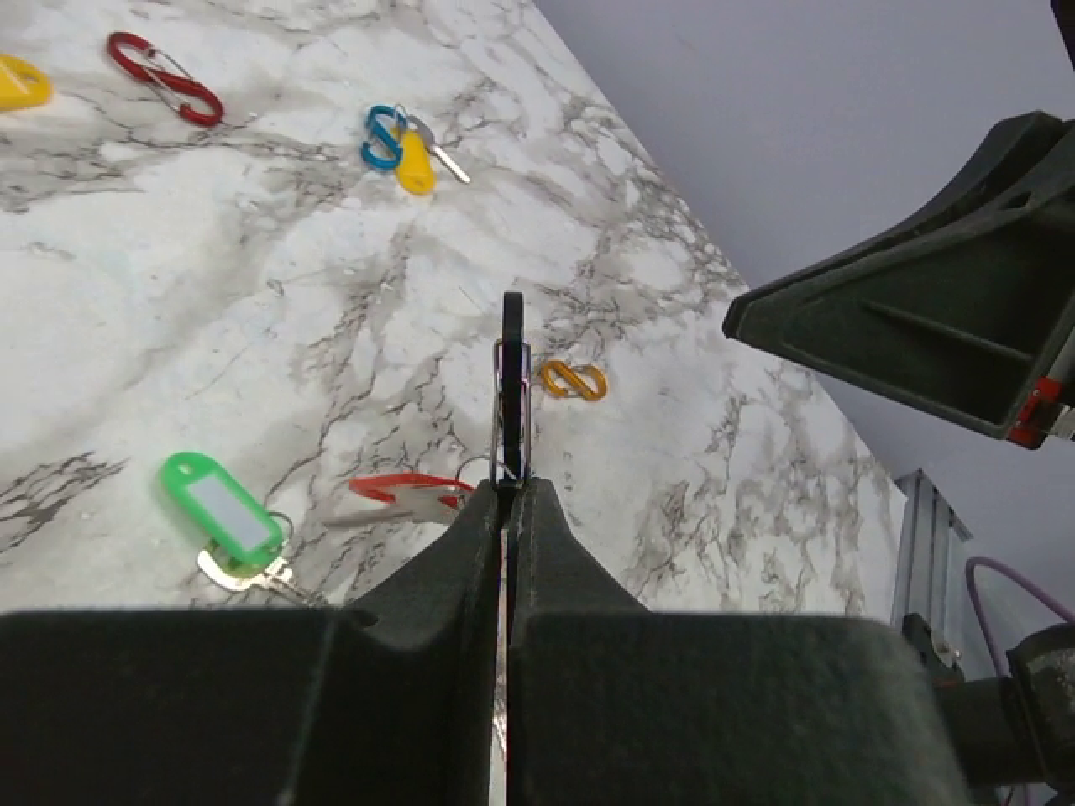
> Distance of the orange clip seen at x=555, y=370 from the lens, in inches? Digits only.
14.9
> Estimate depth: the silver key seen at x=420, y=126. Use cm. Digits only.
40.8
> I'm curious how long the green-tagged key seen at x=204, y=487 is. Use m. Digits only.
0.048
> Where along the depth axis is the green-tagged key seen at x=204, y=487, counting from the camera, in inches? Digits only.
8.7
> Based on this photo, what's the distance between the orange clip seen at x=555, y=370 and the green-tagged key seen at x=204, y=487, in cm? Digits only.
20.6
